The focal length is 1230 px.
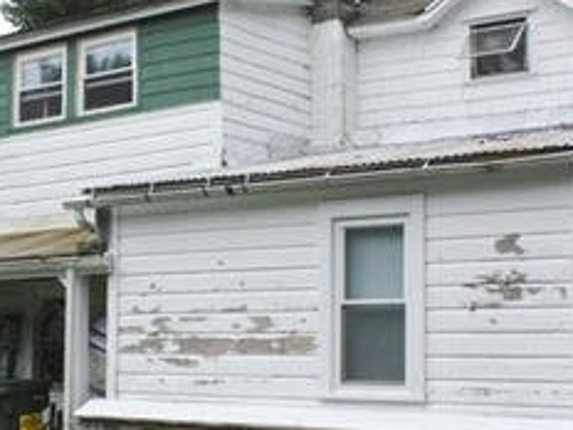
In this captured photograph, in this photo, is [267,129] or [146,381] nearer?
[146,381]

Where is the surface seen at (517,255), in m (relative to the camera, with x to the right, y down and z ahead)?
(1.89, 0.35, 10.44)

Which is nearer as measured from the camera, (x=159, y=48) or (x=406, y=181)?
(x=406, y=181)

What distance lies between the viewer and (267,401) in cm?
1157

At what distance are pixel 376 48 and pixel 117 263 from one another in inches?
212

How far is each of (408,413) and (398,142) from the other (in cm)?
571

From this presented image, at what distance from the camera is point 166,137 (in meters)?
15.2

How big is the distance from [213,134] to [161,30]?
1.61 meters

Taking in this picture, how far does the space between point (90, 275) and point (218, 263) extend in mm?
2016

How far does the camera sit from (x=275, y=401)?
1152 cm

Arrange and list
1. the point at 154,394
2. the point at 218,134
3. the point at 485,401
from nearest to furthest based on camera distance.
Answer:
the point at 485,401 → the point at 154,394 → the point at 218,134

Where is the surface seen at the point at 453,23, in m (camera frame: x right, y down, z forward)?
(2.04, -2.36, 15.83)

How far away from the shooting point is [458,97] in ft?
51.5

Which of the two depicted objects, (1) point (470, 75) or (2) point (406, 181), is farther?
(1) point (470, 75)

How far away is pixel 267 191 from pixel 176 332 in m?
1.80

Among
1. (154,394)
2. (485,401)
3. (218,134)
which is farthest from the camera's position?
(218,134)

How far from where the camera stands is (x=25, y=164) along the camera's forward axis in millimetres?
16272

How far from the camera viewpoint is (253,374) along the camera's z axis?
461 inches

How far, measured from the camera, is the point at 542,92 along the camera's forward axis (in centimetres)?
1508

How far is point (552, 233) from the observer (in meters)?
10.3

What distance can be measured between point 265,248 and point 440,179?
6.24ft

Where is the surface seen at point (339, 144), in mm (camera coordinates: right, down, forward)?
(671, -903, 16232)

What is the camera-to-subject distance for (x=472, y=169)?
1044cm
